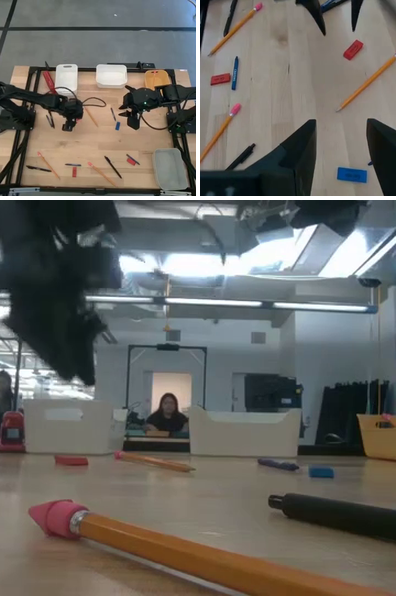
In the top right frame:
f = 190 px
### Align with the blue eraser at pixel [351, 174]: left or right?
Right.

### Robot self-check: advance 40 centimetres in gripper direction; still short of the blue eraser at pixel [351, 174]?
No.

